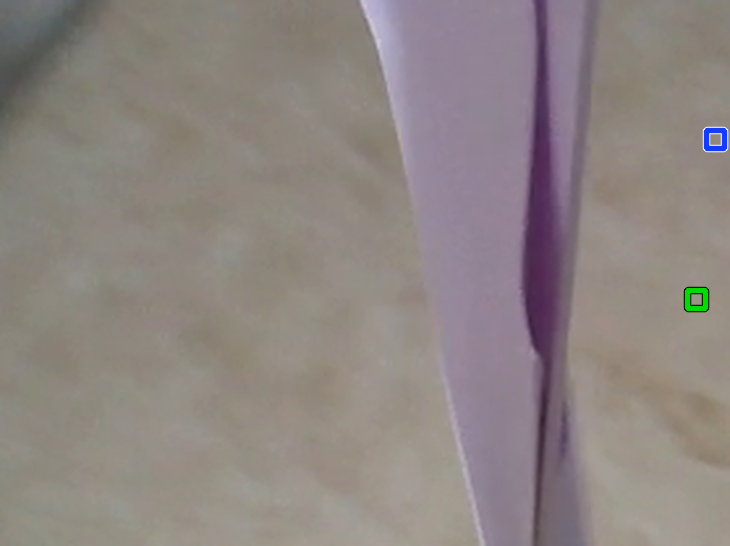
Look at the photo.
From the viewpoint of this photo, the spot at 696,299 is 347mm away.
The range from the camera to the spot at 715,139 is 369mm.
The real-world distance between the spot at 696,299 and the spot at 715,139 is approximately 65mm.
